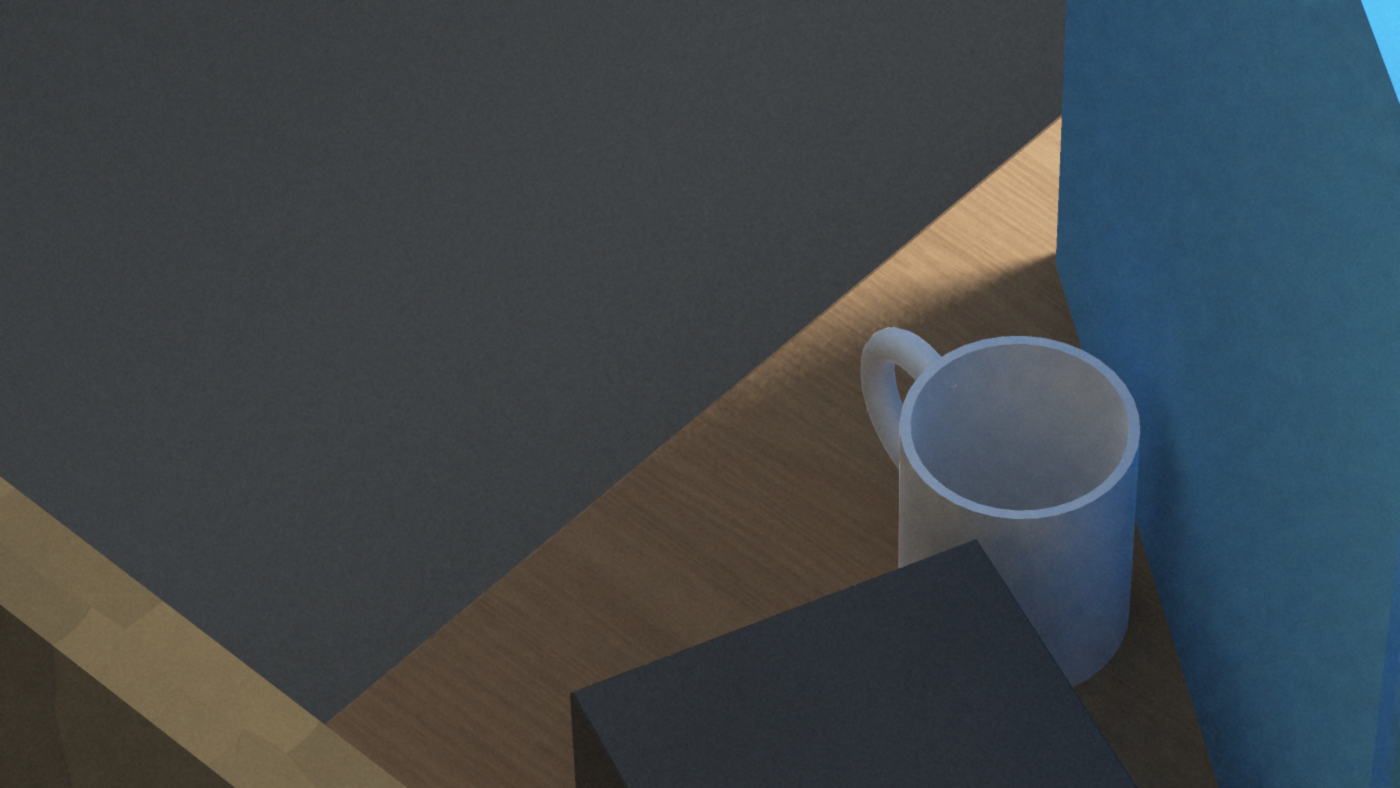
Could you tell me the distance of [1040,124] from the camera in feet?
8.558

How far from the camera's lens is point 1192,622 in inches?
62.23

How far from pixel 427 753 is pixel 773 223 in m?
1.000

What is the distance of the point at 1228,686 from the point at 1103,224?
0.153 metres

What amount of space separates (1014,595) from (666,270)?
999mm

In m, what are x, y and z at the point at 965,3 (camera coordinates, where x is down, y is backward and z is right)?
(-0.184, -2.660, 0.125)

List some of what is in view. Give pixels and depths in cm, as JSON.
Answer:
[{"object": "mug", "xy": [1018, 457], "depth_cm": 162.0}]

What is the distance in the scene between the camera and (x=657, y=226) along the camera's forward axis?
8.438ft

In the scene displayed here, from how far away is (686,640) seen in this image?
161.8cm

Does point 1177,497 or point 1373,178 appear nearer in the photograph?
point 1373,178

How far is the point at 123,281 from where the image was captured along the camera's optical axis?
8.387 feet

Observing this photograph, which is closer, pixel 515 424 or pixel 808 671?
pixel 808 671

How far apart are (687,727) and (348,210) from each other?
3.680 ft

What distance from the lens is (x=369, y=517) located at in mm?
2464

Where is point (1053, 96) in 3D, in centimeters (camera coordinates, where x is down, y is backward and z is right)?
(-13.8, -262.0, 16.4)

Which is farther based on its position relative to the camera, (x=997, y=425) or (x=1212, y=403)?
(x=997, y=425)

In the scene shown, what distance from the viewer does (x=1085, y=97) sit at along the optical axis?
63.70 inches

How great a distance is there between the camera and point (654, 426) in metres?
2.494
